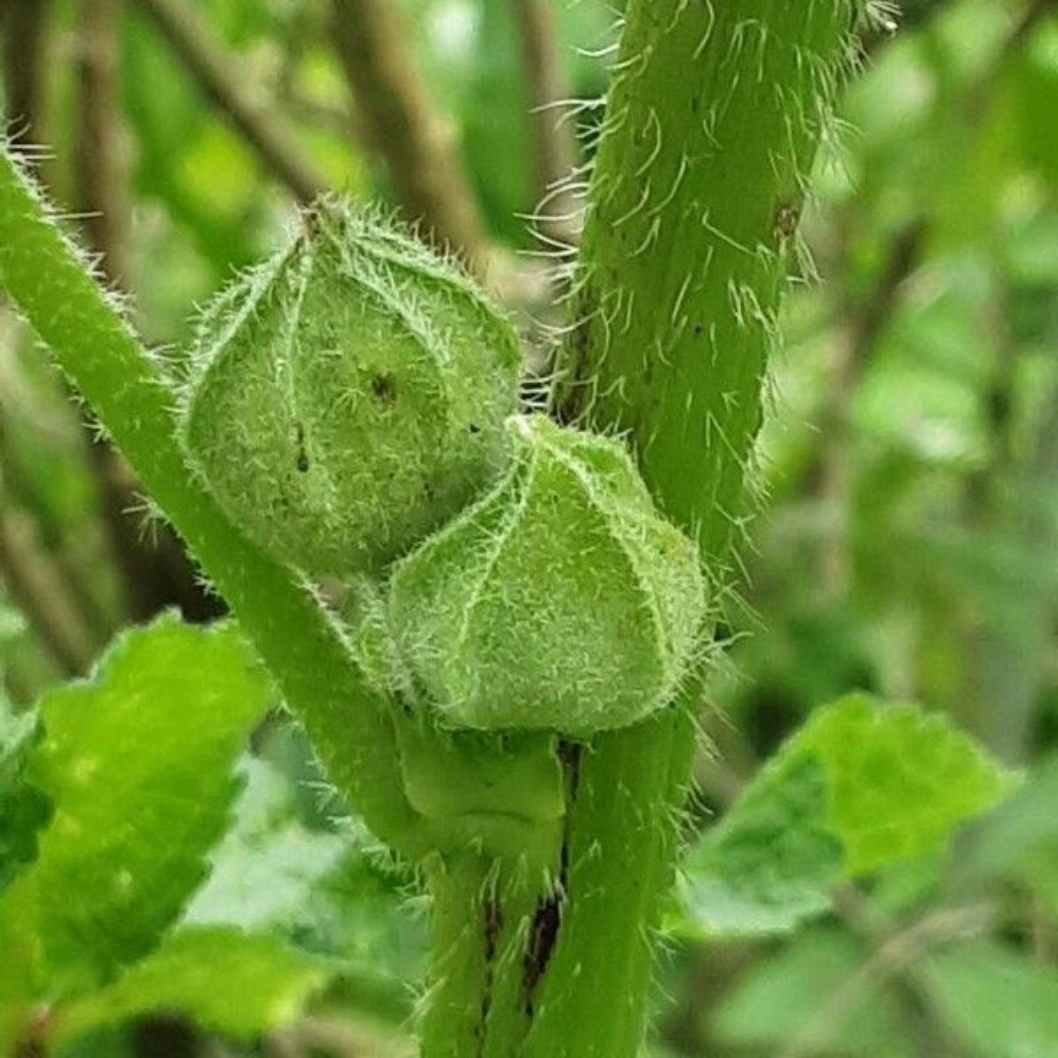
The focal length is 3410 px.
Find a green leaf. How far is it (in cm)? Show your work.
Location: (834, 815)
Edge pixels: (686, 907), (965, 737)
Span in pixels = sqrt((965 - 686)**2 + (907 - 737)**2) = 327 px
Physical span ~ 1.9 cm
Depth = focal length * physical span / span in pixels = 3410 * 1.9 / 327 = 19.8 cm
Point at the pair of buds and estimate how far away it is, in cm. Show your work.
Location: (439, 485)
Edge pixels: (238, 284), (651, 713)
Span in pixels = sqrt((651 - 238)**2 + (713 - 284)**2) = 595 px
Physical span ~ 2.6 cm
Depth = focal length * physical span / span in pixels = 3410 * 2.6 / 595 = 14.9 cm
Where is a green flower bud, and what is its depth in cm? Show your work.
Location: (350, 394)
Edge pixels: (286, 559), (409, 238)
Span in pixels = sqrt((409 - 286)**2 + (559 - 238)**2) = 344 px
Physical span ~ 1.5 cm
Depth = focal length * physical span / span in pixels = 3410 * 1.5 / 344 = 14.9 cm
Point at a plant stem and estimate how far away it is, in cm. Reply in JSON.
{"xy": [476, 960], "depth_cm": 15.8}
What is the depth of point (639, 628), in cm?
14.7
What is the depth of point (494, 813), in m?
0.154
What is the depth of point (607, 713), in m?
0.148
